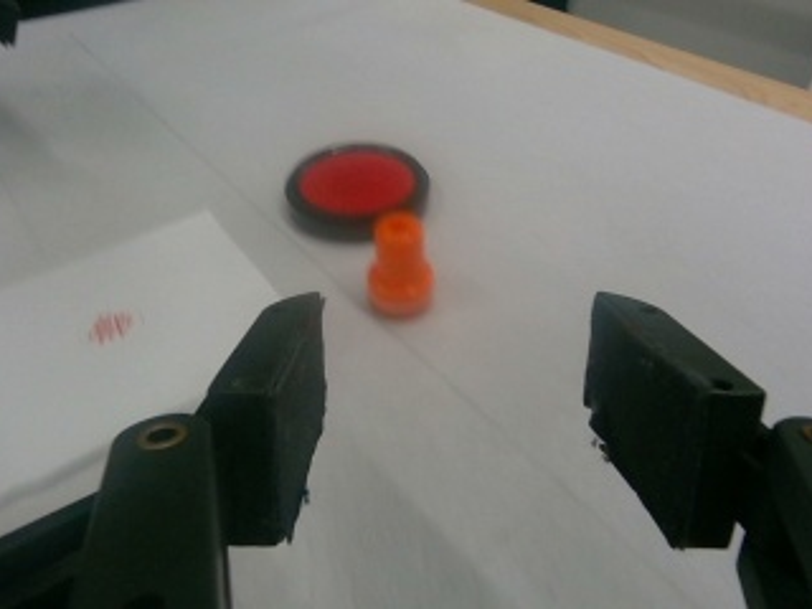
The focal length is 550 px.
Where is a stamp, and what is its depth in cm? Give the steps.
Pixel: (399, 265)
Endpoints: (399, 211), (399, 318)
Span in pixels = 318 - 211 = 107 px
Physical span ≈ 4.1 cm
Depth = focal length * physical span / span in pixels = 550 * 4.1 / 107 = 21.1 cm
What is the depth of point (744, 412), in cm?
6.9
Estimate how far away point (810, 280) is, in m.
0.233
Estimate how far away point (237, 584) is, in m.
0.149
